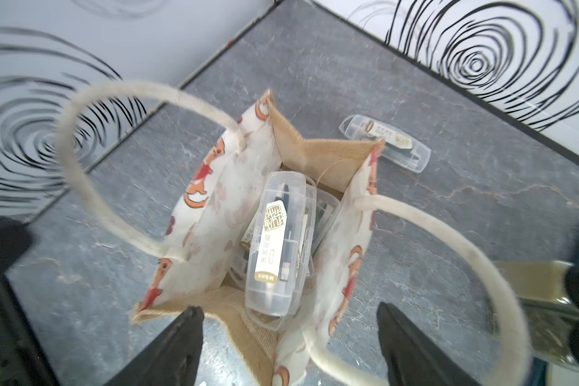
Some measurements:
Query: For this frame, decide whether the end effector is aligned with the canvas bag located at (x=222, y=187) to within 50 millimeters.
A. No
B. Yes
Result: A
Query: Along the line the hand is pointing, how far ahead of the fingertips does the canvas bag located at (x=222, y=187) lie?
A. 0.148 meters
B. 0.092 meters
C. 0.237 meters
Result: A
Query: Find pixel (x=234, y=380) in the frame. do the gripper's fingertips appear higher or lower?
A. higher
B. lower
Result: A
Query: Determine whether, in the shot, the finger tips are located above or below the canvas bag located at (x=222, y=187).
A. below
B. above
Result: A
